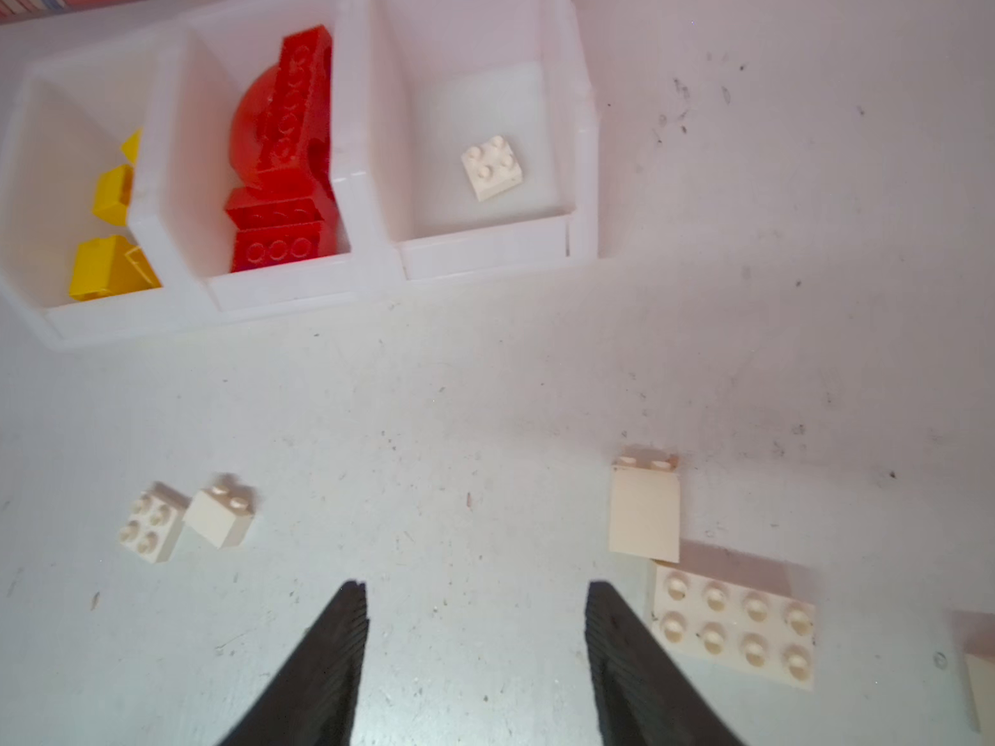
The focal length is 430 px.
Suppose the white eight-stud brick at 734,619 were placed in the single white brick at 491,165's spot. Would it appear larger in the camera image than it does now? no
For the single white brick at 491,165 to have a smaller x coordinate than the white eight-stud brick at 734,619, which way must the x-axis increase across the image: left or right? right
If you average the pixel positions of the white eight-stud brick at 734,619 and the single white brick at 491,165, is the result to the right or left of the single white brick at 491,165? right
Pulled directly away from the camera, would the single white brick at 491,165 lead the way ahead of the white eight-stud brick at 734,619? yes
